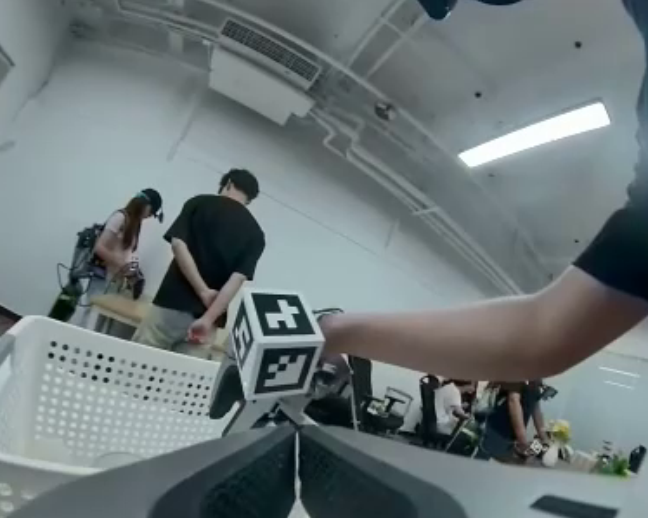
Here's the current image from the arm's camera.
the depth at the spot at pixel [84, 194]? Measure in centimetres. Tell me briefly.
The z-distance from the camera to the spot at pixel [84, 194] is 186.2 centimetres.
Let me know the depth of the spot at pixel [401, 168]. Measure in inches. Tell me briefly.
The camera sees the spot at pixel [401, 168] at a depth of 127.5 inches.
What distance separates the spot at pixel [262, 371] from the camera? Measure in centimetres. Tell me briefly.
Along the camera's viewing axis, the spot at pixel [262, 371] is 20.4 centimetres out.
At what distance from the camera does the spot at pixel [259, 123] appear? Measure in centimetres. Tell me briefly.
The distance from the camera to the spot at pixel [259, 123] is 269.3 centimetres.
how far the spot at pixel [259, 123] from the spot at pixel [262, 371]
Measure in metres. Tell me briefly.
The spot at pixel [259, 123] and the spot at pixel [262, 371] are 3.016 metres apart.
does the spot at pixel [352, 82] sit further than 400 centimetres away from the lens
no
